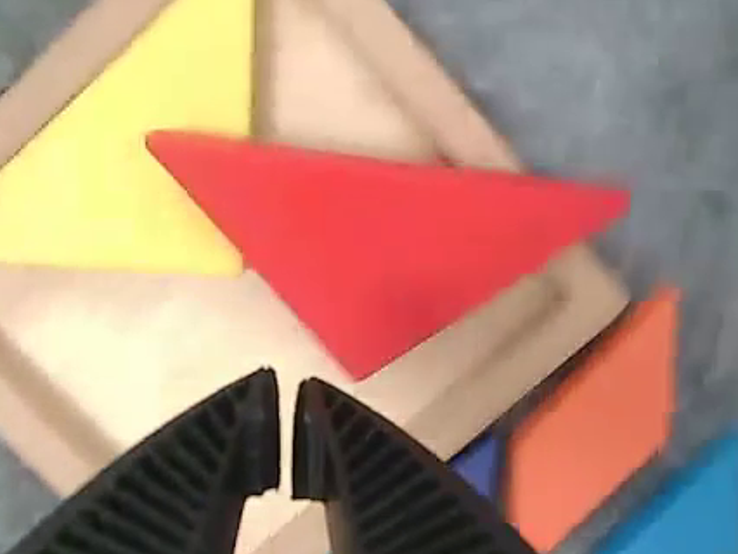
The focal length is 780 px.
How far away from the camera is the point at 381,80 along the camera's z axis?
16.5 centimetres

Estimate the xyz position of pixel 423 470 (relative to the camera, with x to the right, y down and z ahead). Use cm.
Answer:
(0.7, 2.6, 10.5)

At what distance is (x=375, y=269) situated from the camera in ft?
0.53

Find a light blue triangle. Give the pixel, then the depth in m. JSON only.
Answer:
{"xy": [690, 513], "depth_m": 0.184}

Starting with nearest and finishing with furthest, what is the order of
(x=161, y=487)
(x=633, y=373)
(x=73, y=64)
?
(x=161, y=487) < (x=73, y=64) < (x=633, y=373)

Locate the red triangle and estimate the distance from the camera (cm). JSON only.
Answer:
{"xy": [378, 241], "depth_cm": 15.9}

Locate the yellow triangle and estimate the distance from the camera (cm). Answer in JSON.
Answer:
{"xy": [120, 153], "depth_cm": 15.7}

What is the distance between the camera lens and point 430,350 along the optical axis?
0.18 m

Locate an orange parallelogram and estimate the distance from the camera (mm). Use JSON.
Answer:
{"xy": [595, 419], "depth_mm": 177}

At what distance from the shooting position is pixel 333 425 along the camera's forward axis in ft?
0.38

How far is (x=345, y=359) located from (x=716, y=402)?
0.296 ft

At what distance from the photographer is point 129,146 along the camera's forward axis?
157 mm

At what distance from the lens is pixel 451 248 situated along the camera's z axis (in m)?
0.16

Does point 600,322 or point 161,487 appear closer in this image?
point 161,487

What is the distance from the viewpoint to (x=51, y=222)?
15.9 cm

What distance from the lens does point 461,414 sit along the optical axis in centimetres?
17.5

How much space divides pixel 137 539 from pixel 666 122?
142 millimetres

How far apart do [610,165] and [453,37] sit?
45mm

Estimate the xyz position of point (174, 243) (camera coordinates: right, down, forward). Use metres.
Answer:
(-0.041, -0.007, 0.161)

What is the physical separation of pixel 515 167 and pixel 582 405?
5.5cm
